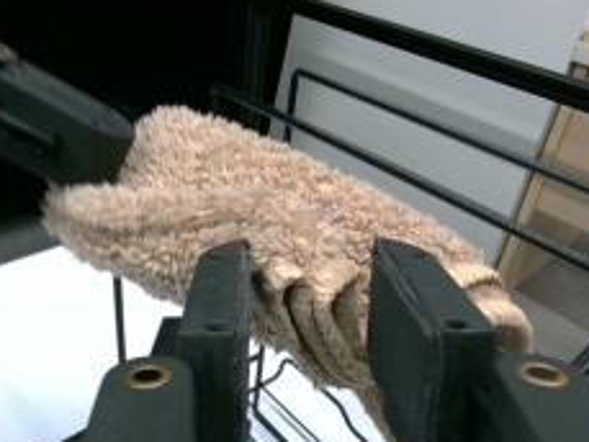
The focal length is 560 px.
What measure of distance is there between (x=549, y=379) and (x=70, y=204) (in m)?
0.14

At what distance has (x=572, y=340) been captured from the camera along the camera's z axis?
1479 mm

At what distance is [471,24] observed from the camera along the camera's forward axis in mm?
1331

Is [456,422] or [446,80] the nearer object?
[456,422]

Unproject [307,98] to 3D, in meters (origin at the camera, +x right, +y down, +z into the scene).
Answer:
(0.038, -0.384, 1.794)

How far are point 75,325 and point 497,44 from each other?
1.16 meters

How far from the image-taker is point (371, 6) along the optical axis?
150.3cm

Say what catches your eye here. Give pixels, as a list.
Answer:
- black wire rack [543,217]
- beige fluffy towel [261,204]

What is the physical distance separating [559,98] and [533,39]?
13.54 inches

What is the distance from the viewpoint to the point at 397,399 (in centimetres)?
8.7

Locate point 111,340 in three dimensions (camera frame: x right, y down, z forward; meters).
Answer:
(-0.157, 0.103, 0.469)

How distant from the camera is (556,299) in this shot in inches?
63.97

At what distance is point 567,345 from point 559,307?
16.5 centimetres

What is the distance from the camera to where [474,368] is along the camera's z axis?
2.89 inches

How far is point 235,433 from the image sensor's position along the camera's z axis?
73 mm

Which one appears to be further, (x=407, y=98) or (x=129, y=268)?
(x=407, y=98)

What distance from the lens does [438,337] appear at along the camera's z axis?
2.88 inches

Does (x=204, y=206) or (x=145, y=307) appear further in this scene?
(x=145, y=307)
